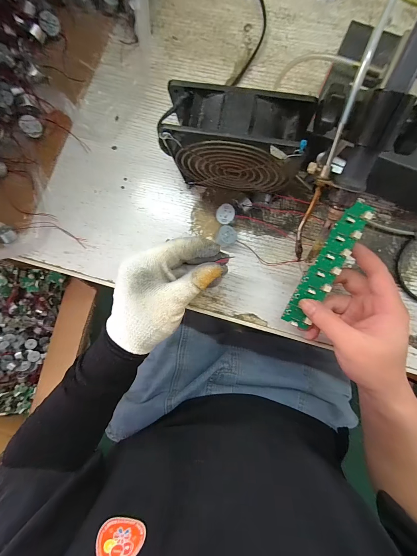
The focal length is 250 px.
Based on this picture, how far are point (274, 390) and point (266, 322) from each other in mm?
175

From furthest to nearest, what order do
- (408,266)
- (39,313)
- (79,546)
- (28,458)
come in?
(39,313) > (408,266) > (28,458) > (79,546)

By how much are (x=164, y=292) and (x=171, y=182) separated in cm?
16.2

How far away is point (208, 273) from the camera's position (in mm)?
246

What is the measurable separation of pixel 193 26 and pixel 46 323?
1.916 feet

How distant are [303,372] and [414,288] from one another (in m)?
0.204

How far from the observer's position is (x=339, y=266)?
25.8 cm

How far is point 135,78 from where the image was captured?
1.049 ft

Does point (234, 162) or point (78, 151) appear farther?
point (78, 151)

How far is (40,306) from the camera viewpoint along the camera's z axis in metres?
0.516

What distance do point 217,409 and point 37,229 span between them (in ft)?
1.189

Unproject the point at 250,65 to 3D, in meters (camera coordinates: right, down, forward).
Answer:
(0.052, -0.265, 0.315)

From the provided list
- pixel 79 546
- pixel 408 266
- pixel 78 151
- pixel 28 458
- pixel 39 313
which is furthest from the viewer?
pixel 39 313

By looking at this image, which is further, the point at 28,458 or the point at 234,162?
the point at 28,458

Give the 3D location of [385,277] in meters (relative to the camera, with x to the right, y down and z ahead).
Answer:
(0.166, -0.001, 0.237)

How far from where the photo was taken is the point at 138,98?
32.4cm

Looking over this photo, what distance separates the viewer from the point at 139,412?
386mm

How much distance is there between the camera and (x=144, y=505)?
23.7 cm

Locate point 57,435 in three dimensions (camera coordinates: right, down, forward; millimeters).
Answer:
(-157, 164, 263)

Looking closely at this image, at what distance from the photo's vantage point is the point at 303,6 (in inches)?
12.30

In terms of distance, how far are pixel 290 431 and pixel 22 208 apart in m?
0.478

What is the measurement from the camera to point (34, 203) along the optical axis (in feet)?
1.072

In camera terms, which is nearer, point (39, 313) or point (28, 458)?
point (28, 458)
